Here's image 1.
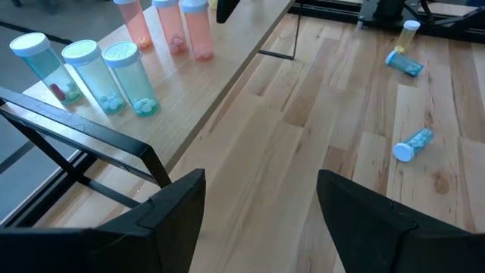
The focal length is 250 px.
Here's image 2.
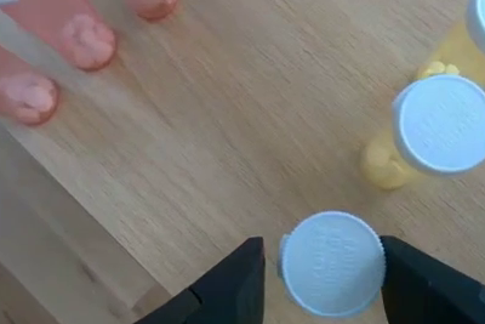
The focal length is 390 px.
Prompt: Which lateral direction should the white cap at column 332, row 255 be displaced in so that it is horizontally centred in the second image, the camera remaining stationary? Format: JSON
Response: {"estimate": "left"}

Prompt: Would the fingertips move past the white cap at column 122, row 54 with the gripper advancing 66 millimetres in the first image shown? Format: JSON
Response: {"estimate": false}

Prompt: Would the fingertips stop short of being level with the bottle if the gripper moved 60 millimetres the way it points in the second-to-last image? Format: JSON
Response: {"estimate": true}

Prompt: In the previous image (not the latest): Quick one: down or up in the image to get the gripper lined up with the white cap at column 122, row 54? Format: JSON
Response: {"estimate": "up"}

